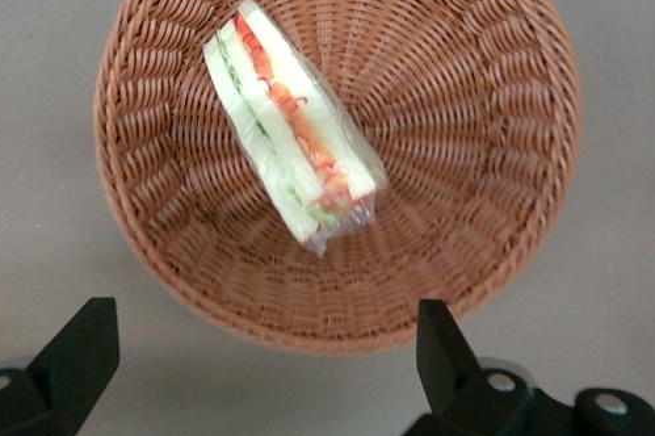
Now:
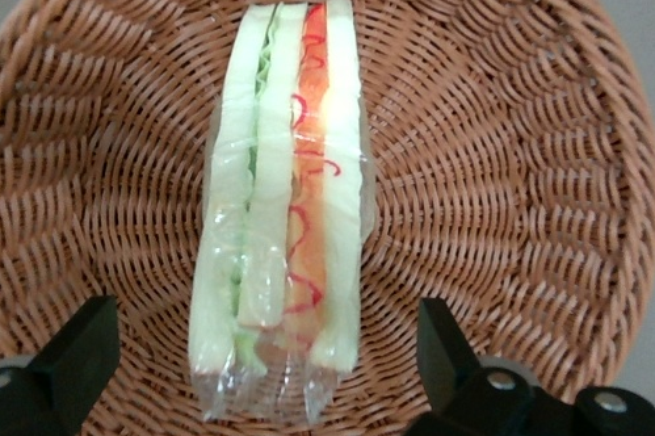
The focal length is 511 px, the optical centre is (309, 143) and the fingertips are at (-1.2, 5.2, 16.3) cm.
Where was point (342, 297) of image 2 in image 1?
[344, 158]
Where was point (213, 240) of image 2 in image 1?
[268, 181]
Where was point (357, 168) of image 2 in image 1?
[315, 90]
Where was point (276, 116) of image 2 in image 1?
[257, 97]
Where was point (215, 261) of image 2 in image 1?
[276, 188]
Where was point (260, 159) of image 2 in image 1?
[264, 125]
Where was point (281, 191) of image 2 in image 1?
[282, 131]
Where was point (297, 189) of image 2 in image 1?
[293, 125]
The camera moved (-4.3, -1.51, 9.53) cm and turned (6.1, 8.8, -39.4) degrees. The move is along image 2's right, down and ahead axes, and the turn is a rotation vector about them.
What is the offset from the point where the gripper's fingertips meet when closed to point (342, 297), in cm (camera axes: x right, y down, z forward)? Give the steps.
In image 1: (344, 158)
Lens distortion: small
Without the rotation = (344, 158) rotated by (-6.1, -8.8, 39.4) degrees = (235, 202)
Disparity in x = 235 - 342 = -107 px
Pixels from centre = 235 - 309 = -74 px
Depth = (focal length × move right - pixels from centre × move ahead) / disparity = (511 × (-4.3) - (-74) × 9.53) / (-107) = (-2197.3 - (-705.22)) / (-107) = -1492.08 / (-107) = 13.9 cm
Right of the camera = (x - centre x) × depth / focal length = (342 - 309) × 13.9 / 511 = 0.9 cm
Down from the camera = (y - centre y) × depth / focal length = (297 - 143) × 13.9 / 511 = 4.2 cm
From the fingertips = (right, down, depth) - fingertips = (0.9, 4.2, 13.9) - (-1.2, 5.2, 16.3) = (2.1, -1.0, -2.4) cm
Is that point where the fingertips would close? maybe
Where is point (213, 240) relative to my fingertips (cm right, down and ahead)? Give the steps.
In image 1: (268, 181)
Lens distortion: small
Without the rotation = (268, 181) rotated by (-6.1, -8.8, 39.4) degrees = (159, 171)
Disparity in y = 171 - 240 = -69 px
Pixels from centre = 171 - 143 = 28 px
Depth = (focal length × move down - pixels from centre × move ahead) / disparity = (511 × (-1.51) - 28 × 9.53) / (-69) = (-771.61 - 266.84) / (-69) = -1038.45 / (-69) = 15.1 cm
Right of the camera = (x - centre x) × depth / focal length = (213 - 309) × 15.1 / 511 = -2.8 cm
Down from the camera = (y - centre y) × depth / focal length = (240 - 143) × 15.1 / 511 = 2.9 cm
From the fingertips = (right, down, depth) - fingertips = (-2.8, 2.9, 15.1) - (-1.2, 5.2, 16.3) = (-1.6, -2.3, -1.2) cm
Is that point where the fingertips would close? no
